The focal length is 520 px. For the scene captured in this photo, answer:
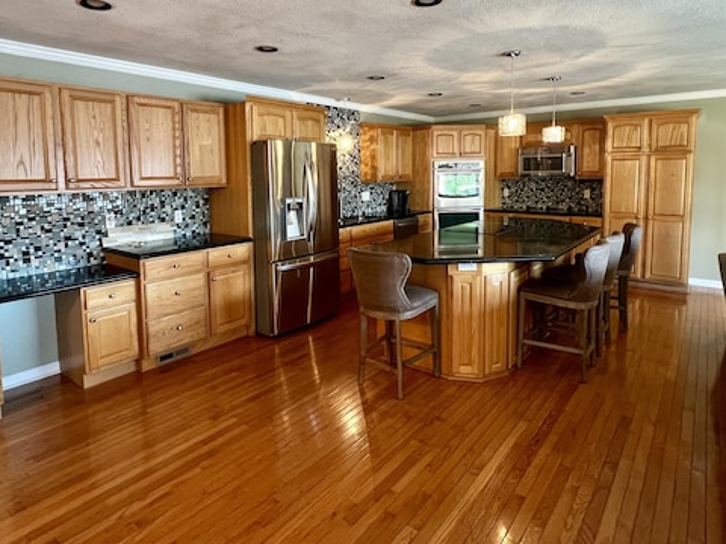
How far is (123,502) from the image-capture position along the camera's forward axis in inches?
96.5

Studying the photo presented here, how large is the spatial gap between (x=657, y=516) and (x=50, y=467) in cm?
292

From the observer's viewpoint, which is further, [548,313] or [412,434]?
[548,313]

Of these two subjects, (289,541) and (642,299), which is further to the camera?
(642,299)

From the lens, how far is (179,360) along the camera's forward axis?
4317 mm

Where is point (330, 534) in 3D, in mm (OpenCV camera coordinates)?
(-134, 1091, 2202)

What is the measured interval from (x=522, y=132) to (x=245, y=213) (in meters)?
2.49

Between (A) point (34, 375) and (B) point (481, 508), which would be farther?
(A) point (34, 375)

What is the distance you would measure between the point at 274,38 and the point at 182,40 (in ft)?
2.04

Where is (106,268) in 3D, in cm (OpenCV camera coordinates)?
(-201, -3, 414)

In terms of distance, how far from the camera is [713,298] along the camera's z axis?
19.4 feet

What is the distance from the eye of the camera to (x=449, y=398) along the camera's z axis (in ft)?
11.4

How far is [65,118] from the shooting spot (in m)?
3.62

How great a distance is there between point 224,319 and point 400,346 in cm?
187

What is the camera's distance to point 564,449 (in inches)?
111

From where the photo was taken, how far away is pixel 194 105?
14.6 ft

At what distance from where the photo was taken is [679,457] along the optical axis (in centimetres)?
271

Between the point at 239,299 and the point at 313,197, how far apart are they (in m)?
1.18

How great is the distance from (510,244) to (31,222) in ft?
11.7

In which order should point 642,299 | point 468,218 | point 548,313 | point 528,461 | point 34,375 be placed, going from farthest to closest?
point 468,218 → point 642,299 → point 548,313 → point 34,375 → point 528,461

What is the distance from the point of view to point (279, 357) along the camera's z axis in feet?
14.2

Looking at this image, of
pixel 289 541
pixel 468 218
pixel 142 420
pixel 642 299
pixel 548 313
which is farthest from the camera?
pixel 468 218

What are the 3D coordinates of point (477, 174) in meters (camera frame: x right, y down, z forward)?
(1.65, -1.41, 7.52)
